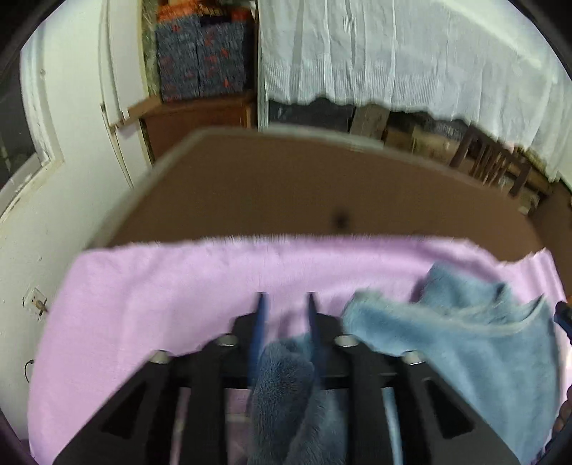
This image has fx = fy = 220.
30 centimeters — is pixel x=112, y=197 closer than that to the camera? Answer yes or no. No.
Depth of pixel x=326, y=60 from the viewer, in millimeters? About 603 millimeters.
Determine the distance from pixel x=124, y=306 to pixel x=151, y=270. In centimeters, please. About 4.6 centimeters.
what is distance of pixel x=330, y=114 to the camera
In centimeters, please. About 87.9 centimeters.
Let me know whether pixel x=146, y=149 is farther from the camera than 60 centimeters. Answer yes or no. Yes.
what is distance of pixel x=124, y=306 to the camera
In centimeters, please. About 15.5 centimeters.
